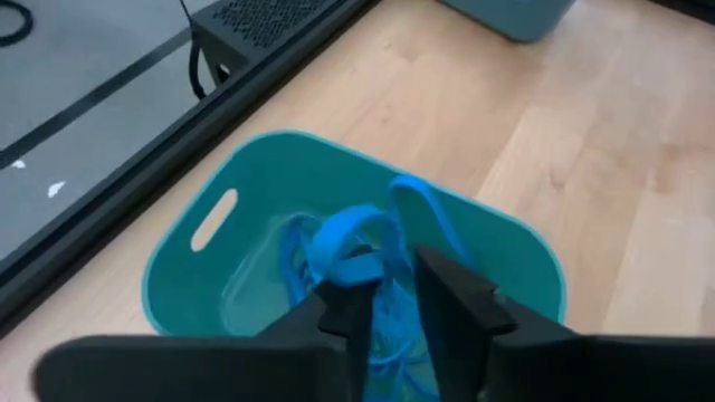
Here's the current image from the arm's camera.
The spot at (654,267) and the spot at (285,134): which one is nearer to the camera? Answer in a sentence.
Answer:
For the spot at (654,267) versus the spot at (285,134), closer to the camera is the spot at (285,134).
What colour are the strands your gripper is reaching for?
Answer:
Bright blue
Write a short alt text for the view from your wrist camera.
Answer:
Robot gripper over blue strands in a teal bin
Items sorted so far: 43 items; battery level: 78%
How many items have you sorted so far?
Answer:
43 items
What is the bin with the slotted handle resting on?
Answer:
The bin is resting on a light wooden tabletop.
